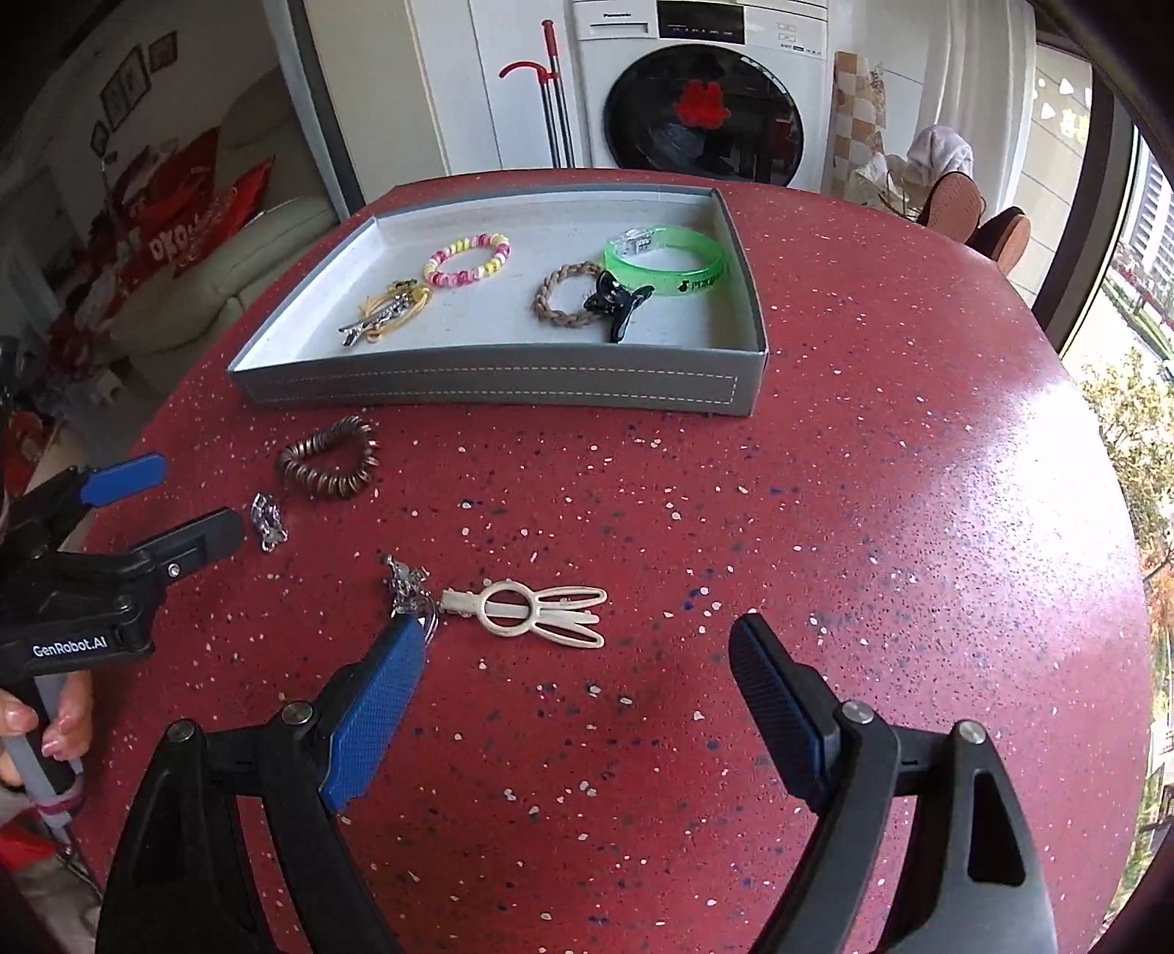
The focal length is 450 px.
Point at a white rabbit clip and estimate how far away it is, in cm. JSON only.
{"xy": [533, 613], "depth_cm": 14.3}
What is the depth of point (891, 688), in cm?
11.7
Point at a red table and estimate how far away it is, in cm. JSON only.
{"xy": [918, 514], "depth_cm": 15.0}
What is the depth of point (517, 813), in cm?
11.4
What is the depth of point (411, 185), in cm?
45.8
